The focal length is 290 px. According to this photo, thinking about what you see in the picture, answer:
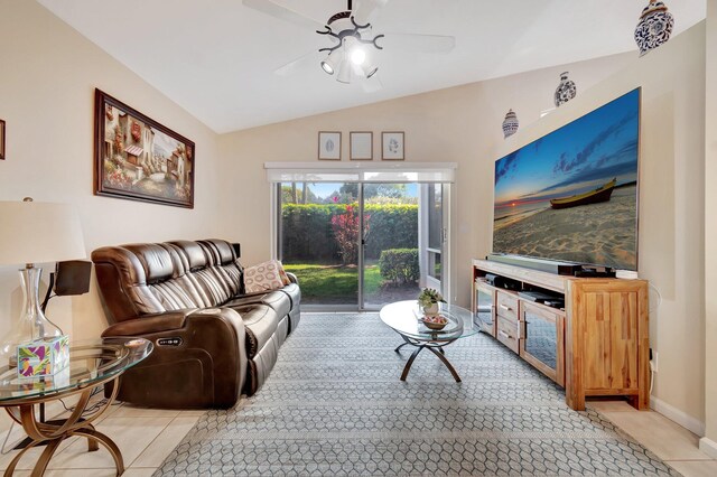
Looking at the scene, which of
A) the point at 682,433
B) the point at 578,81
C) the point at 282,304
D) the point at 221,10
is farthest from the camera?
the point at 578,81

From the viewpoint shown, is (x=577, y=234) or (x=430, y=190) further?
(x=430, y=190)

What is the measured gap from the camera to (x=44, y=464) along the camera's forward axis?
123 centimetres

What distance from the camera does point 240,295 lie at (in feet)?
10.7

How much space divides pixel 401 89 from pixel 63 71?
126 inches

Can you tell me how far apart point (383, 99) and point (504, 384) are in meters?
3.57

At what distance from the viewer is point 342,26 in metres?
1.78

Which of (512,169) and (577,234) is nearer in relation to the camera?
(577,234)

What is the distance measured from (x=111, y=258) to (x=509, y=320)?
10.2ft

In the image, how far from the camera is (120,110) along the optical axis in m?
2.33

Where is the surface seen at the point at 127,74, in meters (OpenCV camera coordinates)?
(-1.92, -1.36, 2.43)

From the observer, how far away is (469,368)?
7.91 ft

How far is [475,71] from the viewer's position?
141 inches

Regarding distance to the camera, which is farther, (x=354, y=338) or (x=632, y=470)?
(x=354, y=338)

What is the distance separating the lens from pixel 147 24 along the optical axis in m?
2.01

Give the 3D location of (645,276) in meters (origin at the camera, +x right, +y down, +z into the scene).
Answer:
(1.83, 0.24, 1.87)

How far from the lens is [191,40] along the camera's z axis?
2.24 metres

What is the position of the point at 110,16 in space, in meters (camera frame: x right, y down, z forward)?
(-1.61, -1.44, 1.89)

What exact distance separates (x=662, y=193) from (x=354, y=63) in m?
2.10

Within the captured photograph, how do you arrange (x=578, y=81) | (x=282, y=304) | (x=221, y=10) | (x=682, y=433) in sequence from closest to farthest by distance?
(x=682, y=433) → (x=221, y=10) → (x=282, y=304) → (x=578, y=81)

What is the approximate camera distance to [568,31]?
291cm

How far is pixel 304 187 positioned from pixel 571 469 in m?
3.74

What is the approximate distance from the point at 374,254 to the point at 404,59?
2.39 metres
